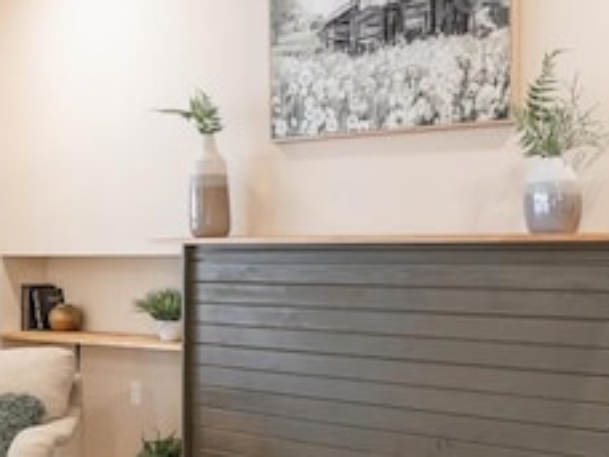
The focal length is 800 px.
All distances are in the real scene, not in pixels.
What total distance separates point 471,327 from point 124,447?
7.00ft

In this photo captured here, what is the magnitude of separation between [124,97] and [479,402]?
2234 millimetres

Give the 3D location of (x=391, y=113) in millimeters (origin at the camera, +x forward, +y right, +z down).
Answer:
(2872, 321, -406)

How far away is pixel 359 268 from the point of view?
2.77 metres

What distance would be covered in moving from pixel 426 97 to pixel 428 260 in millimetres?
586

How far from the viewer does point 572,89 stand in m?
2.48

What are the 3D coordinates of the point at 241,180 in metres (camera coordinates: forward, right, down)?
(3.35, -0.24, -0.19)

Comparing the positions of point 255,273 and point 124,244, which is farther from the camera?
point 124,244

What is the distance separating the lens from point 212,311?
320 cm

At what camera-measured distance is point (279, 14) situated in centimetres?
323

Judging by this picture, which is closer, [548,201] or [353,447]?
[548,201]

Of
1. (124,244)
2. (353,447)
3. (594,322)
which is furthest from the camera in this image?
(124,244)

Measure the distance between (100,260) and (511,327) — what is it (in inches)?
94.0

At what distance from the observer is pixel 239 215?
3354 millimetres

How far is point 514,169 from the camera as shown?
2586 mm

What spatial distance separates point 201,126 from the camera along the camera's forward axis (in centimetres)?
326

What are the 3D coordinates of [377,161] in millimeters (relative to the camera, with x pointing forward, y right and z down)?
(2930, 279, -240)

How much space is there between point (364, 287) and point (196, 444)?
3.34 feet

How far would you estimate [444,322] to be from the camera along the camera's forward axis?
255cm

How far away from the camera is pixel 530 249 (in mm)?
2372

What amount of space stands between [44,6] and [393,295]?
2.54 m

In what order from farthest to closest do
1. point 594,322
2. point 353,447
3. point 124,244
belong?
point 124,244 → point 353,447 → point 594,322

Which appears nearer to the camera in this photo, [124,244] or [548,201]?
[548,201]
